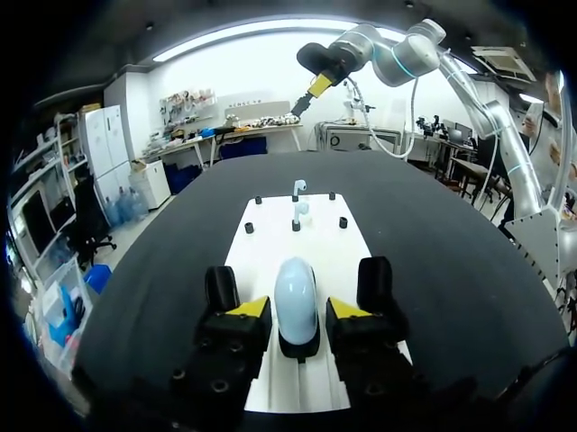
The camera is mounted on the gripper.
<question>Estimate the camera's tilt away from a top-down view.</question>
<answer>60°</answer>
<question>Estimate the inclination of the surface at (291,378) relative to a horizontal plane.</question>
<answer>1°</answer>
